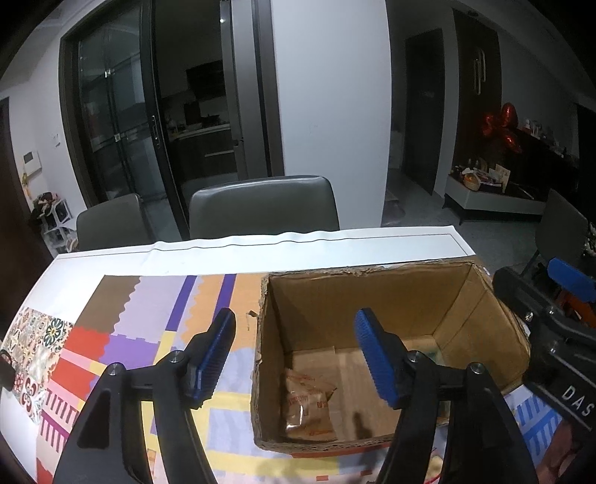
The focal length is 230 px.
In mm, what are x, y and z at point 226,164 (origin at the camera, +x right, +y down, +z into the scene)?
(-981, -1265, 2994)

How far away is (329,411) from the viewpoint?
21.9 cm

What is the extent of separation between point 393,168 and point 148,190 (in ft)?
10.468

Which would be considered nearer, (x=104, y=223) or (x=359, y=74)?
(x=104, y=223)

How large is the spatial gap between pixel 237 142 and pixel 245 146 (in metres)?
0.089

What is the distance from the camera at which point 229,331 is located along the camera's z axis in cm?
9.9

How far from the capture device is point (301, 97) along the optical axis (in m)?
0.947

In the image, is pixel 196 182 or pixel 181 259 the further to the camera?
pixel 196 182

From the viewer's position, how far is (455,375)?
0.201ft

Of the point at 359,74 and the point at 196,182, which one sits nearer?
the point at 359,74

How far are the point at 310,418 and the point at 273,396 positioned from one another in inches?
2.29

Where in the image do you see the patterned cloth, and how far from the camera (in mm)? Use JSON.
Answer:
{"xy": [122, 320], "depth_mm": 344}

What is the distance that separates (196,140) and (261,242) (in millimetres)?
3051

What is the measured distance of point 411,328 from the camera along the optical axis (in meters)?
0.267

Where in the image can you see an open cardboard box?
(495, 335)

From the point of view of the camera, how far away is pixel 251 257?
1.570ft

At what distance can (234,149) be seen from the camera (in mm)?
1342

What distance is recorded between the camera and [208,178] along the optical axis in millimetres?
3040

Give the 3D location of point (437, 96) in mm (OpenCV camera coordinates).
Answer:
(1610, -1772, 1770)
